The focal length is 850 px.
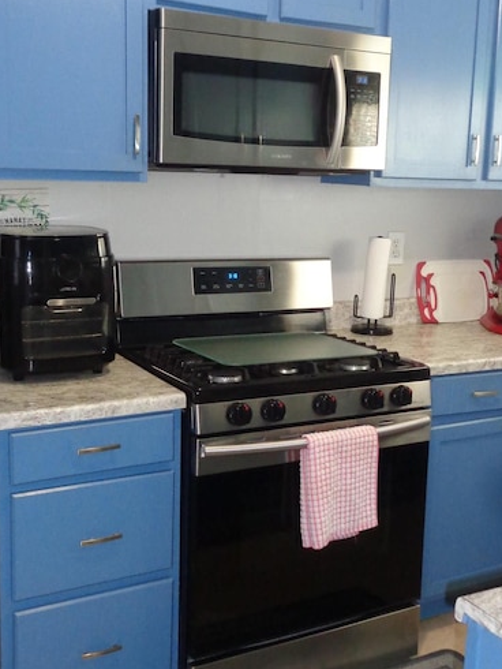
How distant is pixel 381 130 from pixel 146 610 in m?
1.61

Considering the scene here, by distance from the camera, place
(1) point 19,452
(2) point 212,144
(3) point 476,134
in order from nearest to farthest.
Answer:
(1) point 19,452
(2) point 212,144
(3) point 476,134

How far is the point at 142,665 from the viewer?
2.31 metres

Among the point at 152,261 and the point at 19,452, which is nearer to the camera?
the point at 19,452

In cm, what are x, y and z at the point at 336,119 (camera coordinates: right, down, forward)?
(26, -65, 256)

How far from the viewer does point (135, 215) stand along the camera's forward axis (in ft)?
8.95

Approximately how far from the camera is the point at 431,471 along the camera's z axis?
269 centimetres

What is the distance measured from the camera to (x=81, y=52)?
2.26m

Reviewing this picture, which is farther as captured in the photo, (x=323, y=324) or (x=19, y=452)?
(x=323, y=324)

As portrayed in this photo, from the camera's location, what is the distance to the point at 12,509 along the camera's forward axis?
208 cm

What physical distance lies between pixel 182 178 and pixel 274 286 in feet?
1.58

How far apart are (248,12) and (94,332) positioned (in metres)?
1.04

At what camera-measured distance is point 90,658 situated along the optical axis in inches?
88.3

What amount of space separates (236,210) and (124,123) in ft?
2.15

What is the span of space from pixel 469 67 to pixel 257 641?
2000mm

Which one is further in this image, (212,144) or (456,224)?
(456,224)

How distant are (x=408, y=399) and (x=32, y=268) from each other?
1.12m

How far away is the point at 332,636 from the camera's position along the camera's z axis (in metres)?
2.50

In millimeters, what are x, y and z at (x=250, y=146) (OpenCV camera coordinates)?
(-2, -553, 2496)

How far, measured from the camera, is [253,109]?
249 centimetres

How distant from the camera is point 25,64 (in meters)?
2.19

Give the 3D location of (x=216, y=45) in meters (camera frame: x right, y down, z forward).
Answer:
(-0.10, -0.81, 2.39)

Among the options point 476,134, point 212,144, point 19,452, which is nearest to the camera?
point 19,452
